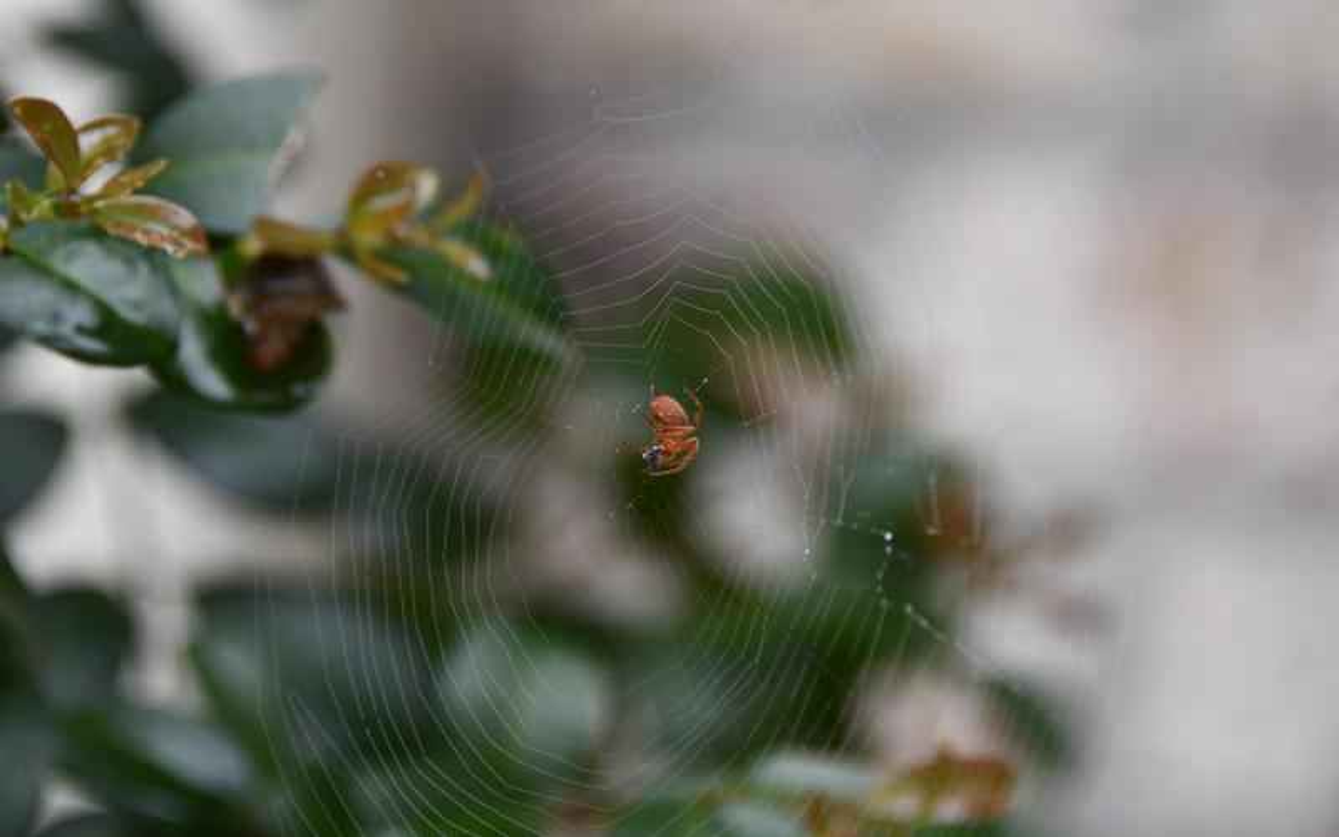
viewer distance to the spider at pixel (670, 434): 20.1 cm.
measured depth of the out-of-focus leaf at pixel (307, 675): 21.5 cm.
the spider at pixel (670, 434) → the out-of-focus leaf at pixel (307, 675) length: 4.3 cm.
